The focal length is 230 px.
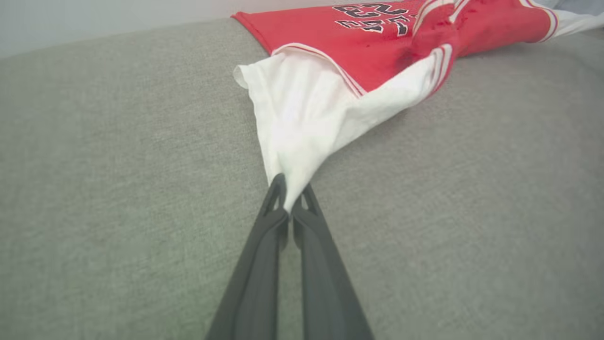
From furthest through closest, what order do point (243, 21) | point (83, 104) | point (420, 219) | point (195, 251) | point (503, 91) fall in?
point (243, 21) → point (503, 91) → point (83, 104) → point (420, 219) → point (195, 251)

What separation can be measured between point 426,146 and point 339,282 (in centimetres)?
14.9

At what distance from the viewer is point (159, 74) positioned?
204mm

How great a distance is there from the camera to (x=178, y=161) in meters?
0.152

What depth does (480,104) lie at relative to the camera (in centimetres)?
20.8

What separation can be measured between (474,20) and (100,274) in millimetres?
363

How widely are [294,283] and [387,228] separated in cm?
6.3

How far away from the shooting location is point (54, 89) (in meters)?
0.190

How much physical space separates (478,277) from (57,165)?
0.274 meters

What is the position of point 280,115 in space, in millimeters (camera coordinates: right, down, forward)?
(-14, -32, 154)

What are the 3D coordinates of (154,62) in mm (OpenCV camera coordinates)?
(-141, -97, 216)

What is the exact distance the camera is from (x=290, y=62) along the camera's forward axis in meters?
0.189

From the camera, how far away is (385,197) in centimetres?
14.9

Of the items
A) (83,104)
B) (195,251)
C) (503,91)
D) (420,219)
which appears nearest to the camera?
(195,251)

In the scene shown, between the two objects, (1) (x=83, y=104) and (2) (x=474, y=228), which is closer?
(2) (x=474, y=228)

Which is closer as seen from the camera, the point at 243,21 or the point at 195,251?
the point at 195,251

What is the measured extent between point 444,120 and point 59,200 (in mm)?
279

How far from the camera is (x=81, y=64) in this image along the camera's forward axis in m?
0.213

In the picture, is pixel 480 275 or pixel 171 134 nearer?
pixel 480 275

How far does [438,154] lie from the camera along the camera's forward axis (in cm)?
17.1

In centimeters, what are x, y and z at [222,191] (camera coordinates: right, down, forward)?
(-4.8, 1.7, 14.2)

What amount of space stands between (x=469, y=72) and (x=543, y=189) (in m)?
0.134

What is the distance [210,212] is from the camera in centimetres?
13.5
